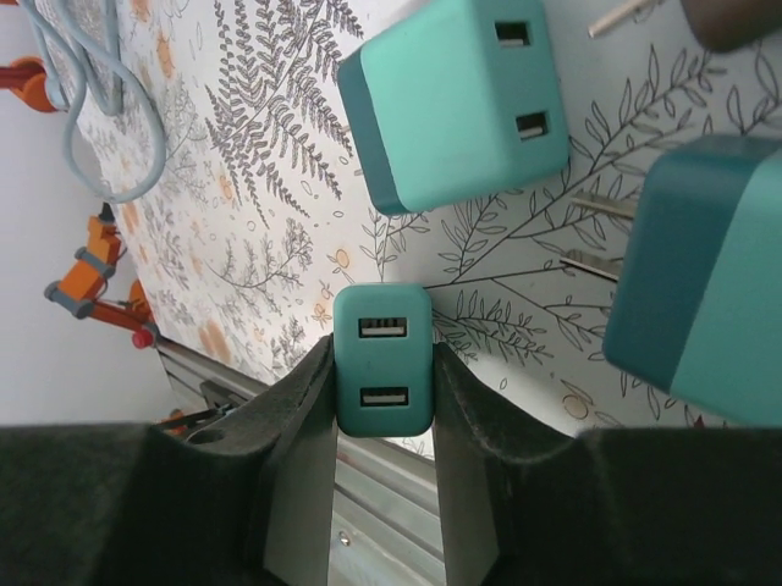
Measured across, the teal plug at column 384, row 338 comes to 1.0 in.
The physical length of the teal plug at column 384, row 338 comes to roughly 1.5 in.
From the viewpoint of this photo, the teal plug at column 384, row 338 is 4.9 in away.
